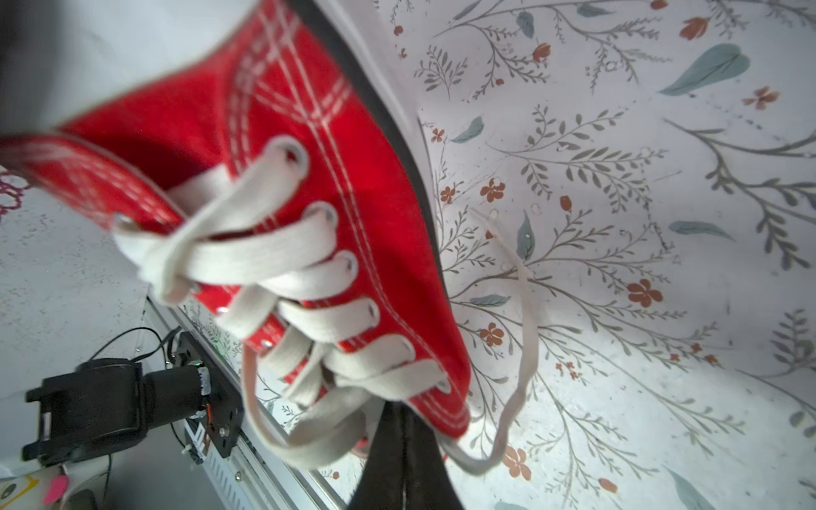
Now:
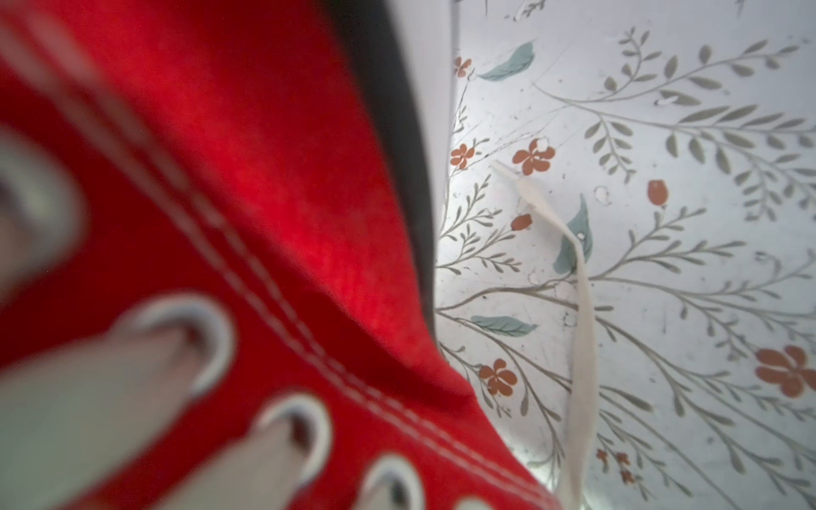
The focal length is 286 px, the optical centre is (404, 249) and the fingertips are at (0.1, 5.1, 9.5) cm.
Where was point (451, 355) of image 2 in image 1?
[461, 327]
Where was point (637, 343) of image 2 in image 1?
[568, 295]
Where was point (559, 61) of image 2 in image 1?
[499, 128]
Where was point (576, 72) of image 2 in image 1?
[509, 134]
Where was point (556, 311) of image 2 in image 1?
[520, 285]
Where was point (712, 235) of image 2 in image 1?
[597, 224]
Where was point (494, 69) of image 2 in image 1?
[460, 135]
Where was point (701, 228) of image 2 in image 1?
[591, 221]
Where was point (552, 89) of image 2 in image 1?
[497, 146]
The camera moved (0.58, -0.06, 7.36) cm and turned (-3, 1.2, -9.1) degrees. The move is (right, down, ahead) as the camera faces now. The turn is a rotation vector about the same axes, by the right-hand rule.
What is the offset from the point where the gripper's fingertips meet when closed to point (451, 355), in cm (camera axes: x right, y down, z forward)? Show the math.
In image 1: (461, 327)
Lens distortion: small
Without the rotation = (461, 327) rotated by (3, -1.2, 9.1) degrees = (442, 318)
Shift in y = 318 - 355 = -37 px
Pixels from centre = 318 - 249 = 69 px
Depth = (focal length * move down - pixels from centre * move ahead) / shift = (286 * (-0.06) - 69 * 7.36) / (-37) = (-17.16 - 507.84) / (-37) = -525 / (-37) = 14.2 cm
Right of the camera ~ 2.4 cm
Down from the camera ~ 4.9 cm
From the fingertips = (right, down, depth) - fingertips = (2.4, 4.9, 14.2) - (0.1, 5.1, 9.5) = (2.3, -0.2, 4.7) cm
Between the fingers? no
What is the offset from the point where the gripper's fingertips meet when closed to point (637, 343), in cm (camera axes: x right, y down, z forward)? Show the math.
In image 1: (568, 295)
Lens distortion: small
Without the rotation = (568, 295) rotated by (3, -1.2, 9.1) degrees = (551, 304)
Shift in x = 551 - 637 = -86 px
Pixels from centre = 551 - 404 = 147 px
Depth = (focal length * move right - pixels from centre * move ahead) / shift = (286 * 0.58 - 147 * 7.36) / (-86) = (165.88 - 1081.92) / (-86) = -916.04 / (-86) = 10.7 cm
Right of the camera ~ 8.8 cm
Down from the camera ~ 3.2 cm
From the fingertips = (right, down, depth) - fingertips = (8.8, 3.2, 10.7) - (0.1, 5.1, 9.5) = (8.7, -1.9, 1.2) cm
Between the fingers? no
